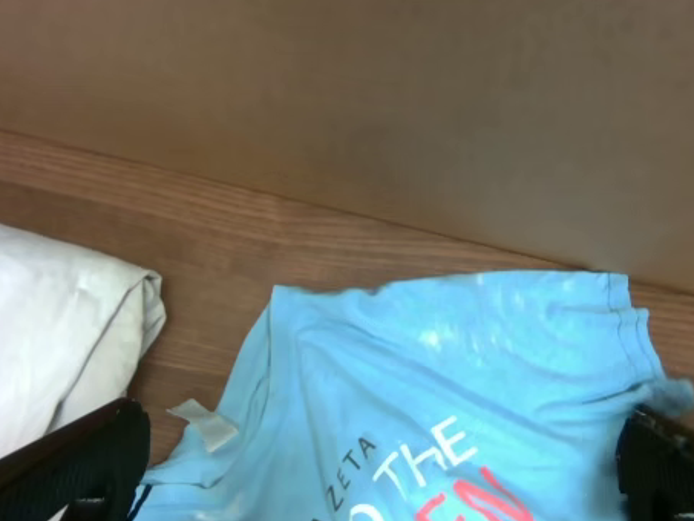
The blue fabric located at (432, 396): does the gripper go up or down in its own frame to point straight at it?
Shift down.
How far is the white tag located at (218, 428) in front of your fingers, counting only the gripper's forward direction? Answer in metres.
About 0.206 metres along the axis.
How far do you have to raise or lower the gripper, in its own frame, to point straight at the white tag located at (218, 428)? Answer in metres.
You'd move 0.213 metres down.
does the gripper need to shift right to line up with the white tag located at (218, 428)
No
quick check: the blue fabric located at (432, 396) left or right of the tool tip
Right, judging by the image.
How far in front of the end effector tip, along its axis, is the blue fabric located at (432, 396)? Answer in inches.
9.5 inches along the approach axis.
